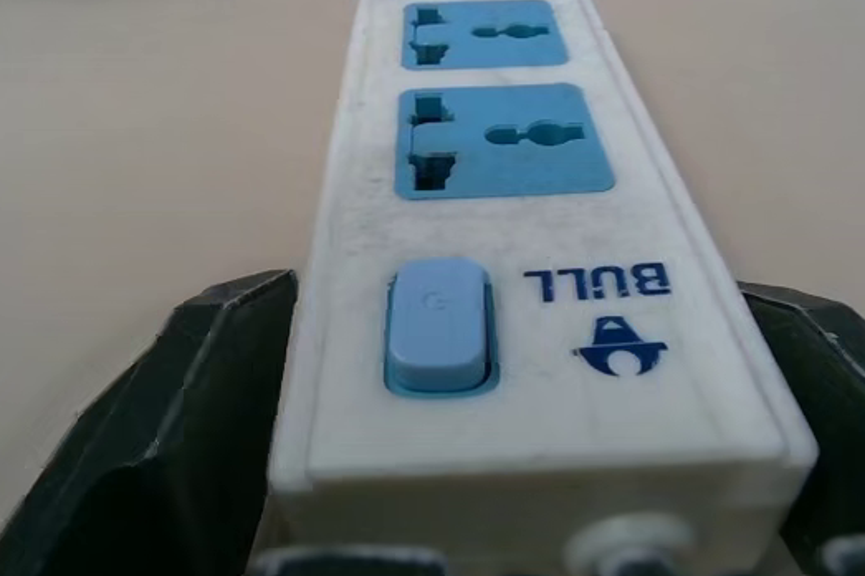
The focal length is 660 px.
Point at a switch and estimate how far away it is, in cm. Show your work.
Position in the image: (439, 320)
Endpoints: (389, 325), (487, 325)
Size in pixels = 487 − 389 = 98 px
Physical size ≈ 1.0 cm
Depth = focal length × physical size / size in pixels = 660 × 1.0 / 98 = 6.7 cm
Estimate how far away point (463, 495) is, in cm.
6.2
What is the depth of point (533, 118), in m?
0.105
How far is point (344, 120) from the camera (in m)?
0.110
